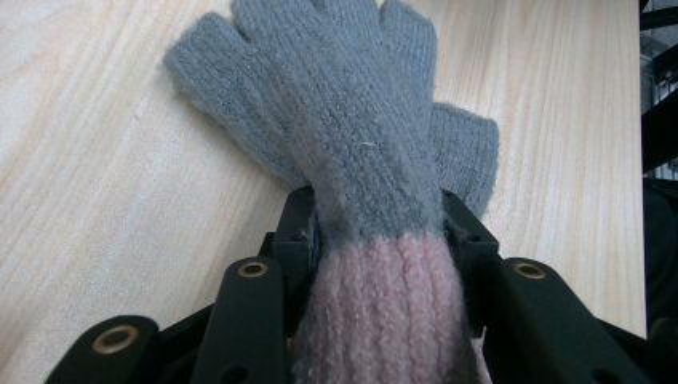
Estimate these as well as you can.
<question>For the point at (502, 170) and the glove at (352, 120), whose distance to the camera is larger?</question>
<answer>The point at (502, 170).</answer>
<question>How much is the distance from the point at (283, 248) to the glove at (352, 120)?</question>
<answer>About 3.6 centimeters.</answer>
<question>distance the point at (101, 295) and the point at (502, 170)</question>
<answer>About 14.4 centimeters.</answer>
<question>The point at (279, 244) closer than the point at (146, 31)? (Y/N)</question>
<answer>Y.</answer>
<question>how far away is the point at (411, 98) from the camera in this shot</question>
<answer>About 10.8 centimeters.</answer>
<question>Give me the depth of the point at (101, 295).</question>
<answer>About 9.7 centimeters.</answer>
